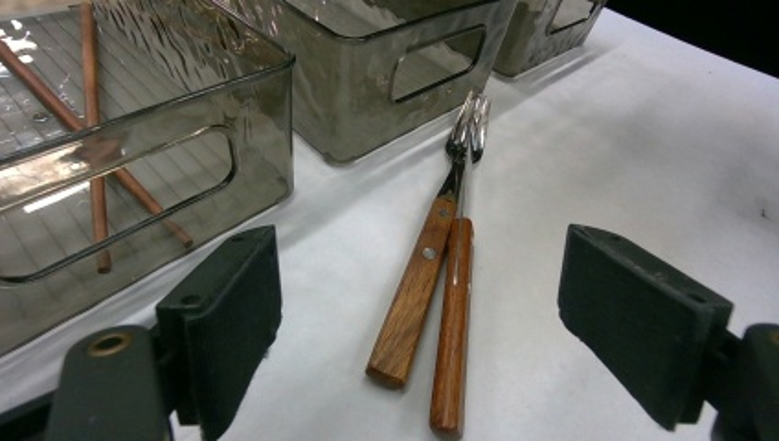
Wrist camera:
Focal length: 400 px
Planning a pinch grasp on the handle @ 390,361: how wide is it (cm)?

Approx. 1.4 centimeters.

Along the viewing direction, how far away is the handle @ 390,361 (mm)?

Approx. 152 millimeters.

